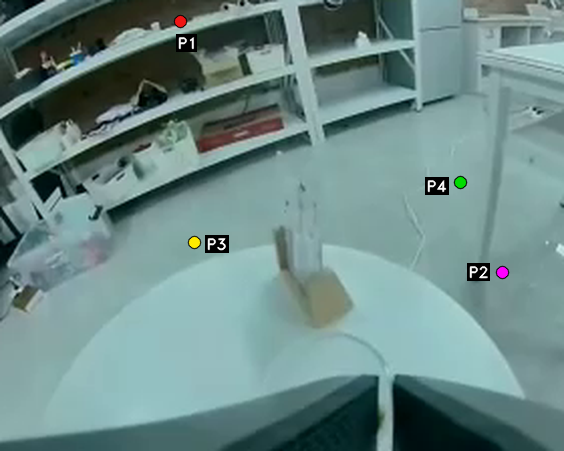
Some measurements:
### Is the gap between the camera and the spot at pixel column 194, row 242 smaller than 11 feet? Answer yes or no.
yes

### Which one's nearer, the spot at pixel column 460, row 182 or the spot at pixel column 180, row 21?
the spot at pixel column 460, row 182

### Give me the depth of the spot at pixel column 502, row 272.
approximately 3 feet

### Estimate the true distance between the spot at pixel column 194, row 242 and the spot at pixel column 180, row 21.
approximately 5 feet

